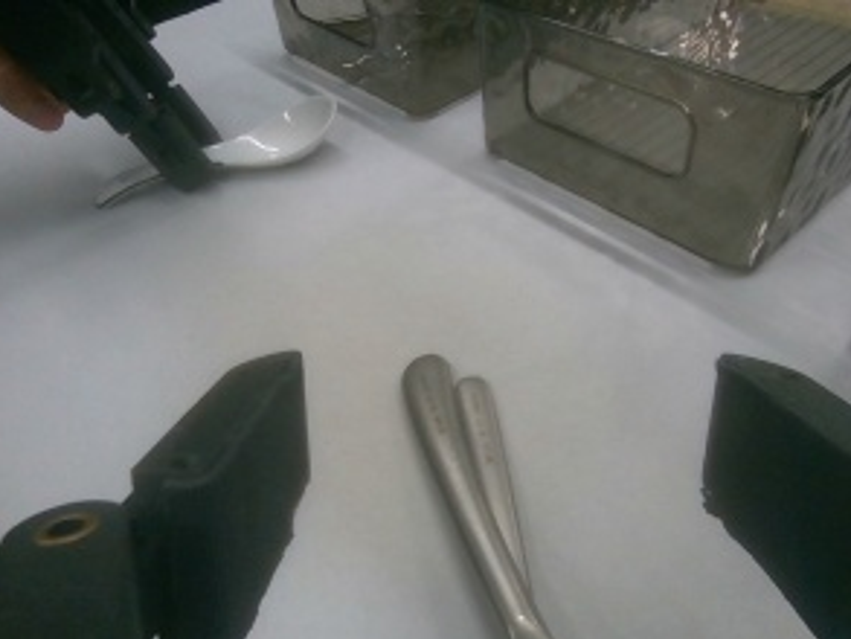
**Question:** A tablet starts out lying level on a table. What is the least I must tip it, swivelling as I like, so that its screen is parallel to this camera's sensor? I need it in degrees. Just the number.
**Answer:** 44

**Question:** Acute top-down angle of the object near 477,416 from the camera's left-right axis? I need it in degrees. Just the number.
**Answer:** 82

